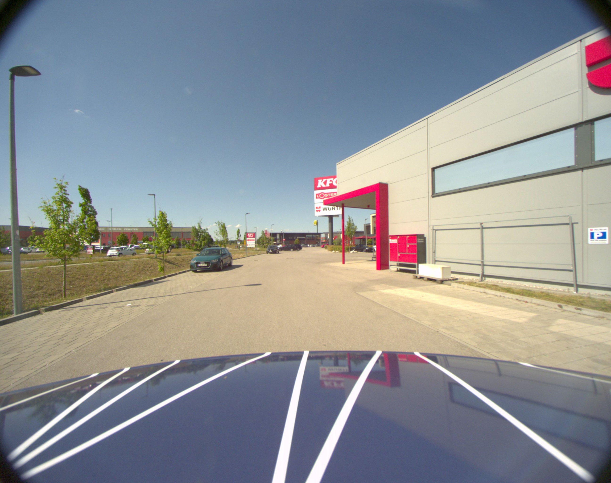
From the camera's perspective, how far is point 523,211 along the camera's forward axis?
21.3 feet

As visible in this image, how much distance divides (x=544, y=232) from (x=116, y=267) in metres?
25.2

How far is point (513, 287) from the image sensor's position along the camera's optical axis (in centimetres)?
678

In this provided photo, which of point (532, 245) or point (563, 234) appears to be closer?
point (563, 234)

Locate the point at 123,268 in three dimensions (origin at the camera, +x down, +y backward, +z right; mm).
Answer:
(2079, -17922, -15287)

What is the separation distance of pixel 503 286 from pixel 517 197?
2.84 metres

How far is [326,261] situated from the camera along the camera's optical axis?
57.3 feet

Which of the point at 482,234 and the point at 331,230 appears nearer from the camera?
the point at 482,234

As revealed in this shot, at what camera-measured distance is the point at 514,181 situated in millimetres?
6760

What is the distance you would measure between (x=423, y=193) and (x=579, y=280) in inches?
204

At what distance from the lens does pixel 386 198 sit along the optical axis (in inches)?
423

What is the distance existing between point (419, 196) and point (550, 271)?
474 cm

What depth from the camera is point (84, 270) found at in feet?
49.6

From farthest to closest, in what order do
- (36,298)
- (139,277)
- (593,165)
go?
(139,277)
(36,298)
(593,165)

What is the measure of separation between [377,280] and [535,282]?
452 centimetres

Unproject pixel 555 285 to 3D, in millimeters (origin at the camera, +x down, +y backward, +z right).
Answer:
(1147, -5998, 6970)

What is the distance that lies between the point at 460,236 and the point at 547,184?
8.52 feet

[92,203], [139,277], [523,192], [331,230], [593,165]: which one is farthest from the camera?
[331,230]

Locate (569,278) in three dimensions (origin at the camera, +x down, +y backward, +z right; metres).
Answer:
(0.92, -5.76, 7.05)

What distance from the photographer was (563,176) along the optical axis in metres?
5.79

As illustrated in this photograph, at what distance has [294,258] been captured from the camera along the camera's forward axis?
23.3 meters

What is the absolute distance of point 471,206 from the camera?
7.65 metres

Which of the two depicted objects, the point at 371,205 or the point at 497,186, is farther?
the point at 371,205
